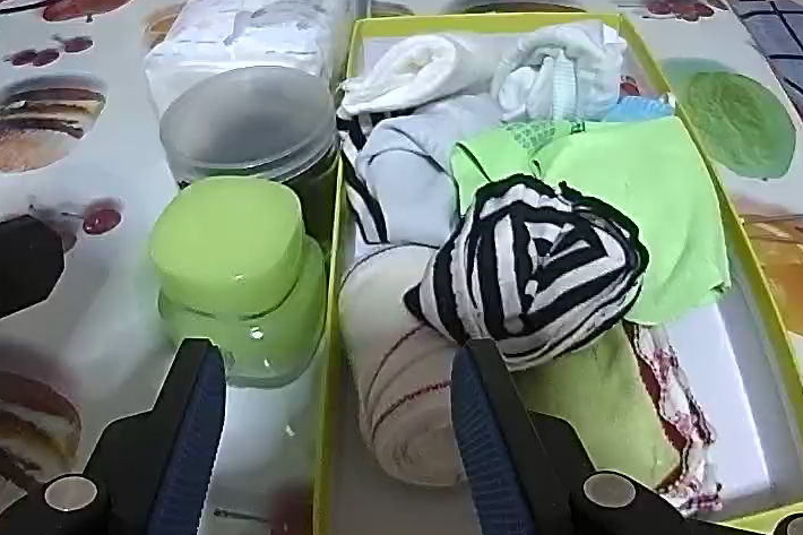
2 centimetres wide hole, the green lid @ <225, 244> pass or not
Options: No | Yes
No
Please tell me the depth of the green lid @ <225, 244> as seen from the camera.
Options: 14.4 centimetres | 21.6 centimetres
21.6 centimetres
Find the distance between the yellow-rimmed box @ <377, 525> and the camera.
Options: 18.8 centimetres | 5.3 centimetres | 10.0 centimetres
18.8 centimetres
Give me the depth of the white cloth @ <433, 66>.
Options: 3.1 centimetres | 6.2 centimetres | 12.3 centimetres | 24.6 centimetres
24.6 centimetres
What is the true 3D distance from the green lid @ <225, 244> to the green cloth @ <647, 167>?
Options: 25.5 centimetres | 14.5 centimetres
14.5 centimetres
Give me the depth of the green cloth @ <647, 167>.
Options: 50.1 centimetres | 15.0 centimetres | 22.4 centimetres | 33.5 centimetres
22.4 centimetres
